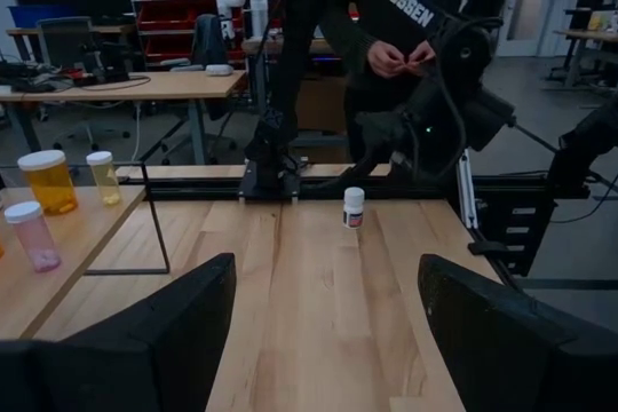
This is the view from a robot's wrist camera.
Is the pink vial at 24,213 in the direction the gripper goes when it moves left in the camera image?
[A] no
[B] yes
[B]
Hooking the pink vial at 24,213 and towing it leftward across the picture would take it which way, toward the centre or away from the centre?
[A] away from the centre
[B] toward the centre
[A]
